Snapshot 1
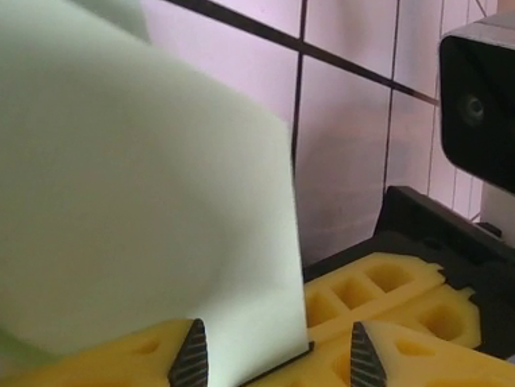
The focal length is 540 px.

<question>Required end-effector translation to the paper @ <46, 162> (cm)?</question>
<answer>left: 3.5 / up: 3.5 / forward: 0.2</answer>
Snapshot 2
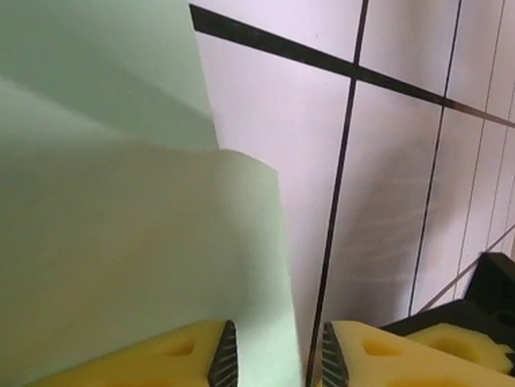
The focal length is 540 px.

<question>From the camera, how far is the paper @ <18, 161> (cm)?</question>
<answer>6.4</answer>
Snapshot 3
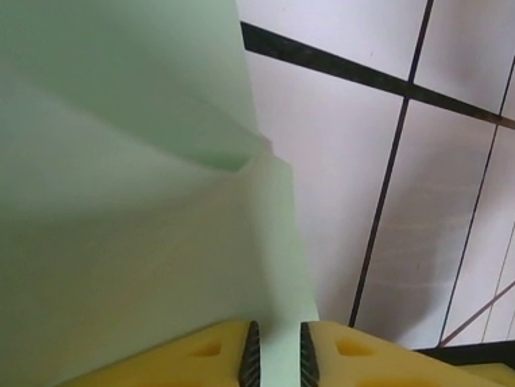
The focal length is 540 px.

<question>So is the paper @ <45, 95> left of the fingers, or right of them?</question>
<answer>left</answer>
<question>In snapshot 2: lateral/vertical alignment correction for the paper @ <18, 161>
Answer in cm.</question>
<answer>left: 3.2 / up: 4.3</answer>
